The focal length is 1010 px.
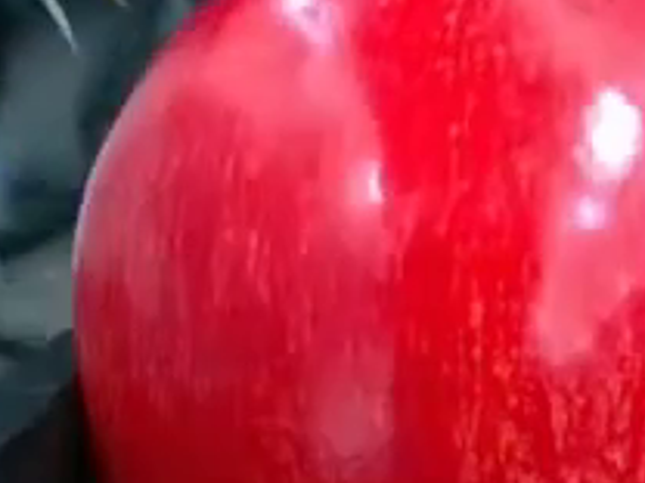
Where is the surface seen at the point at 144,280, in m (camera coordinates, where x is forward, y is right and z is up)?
(0.083, -0.014, -0.003)

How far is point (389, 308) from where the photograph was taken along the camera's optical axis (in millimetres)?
74

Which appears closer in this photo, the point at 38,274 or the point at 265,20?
the point at 265,20

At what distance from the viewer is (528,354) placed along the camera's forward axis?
73mm

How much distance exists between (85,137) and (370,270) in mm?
1005

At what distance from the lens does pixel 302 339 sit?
7.6 centimetres

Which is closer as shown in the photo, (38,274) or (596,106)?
(596,106)

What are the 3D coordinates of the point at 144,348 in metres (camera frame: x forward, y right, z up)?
(0.083, -0.014, -0.009)

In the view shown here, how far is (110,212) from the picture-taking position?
8.8 centimetres

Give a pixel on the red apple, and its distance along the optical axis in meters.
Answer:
[469,317], 0.073 meters

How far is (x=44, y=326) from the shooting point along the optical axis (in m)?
0.666

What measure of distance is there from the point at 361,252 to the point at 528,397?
0.053 feet

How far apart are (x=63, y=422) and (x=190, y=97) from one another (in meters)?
0.031

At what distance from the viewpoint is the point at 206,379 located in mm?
79

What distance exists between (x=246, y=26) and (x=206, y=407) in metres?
0.032

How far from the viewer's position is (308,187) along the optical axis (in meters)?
0.076

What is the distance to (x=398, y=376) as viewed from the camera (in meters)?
0.075
